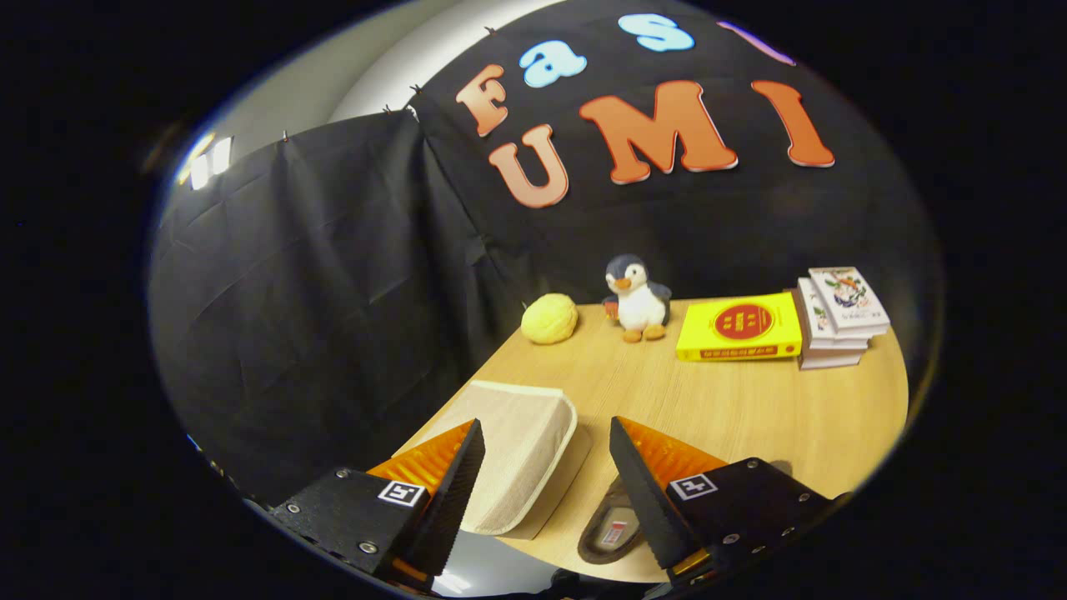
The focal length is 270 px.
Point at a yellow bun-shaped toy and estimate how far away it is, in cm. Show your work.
Position in the image: (550, 317)
Edges: (522, 318), (577, 318)
Apparent span = 577 - 522 = 55 px
True span ≈ 15.7 cm
Depth = focal length · true span / apparent span = 270 · 15.7 / 55 = 77.1 cm
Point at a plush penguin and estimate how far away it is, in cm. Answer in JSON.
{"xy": [643, 297], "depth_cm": 62.2}
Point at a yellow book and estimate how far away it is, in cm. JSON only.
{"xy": [738, 327], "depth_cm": 45.6}
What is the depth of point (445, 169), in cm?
101.4
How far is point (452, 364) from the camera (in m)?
1.126
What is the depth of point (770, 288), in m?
0.571
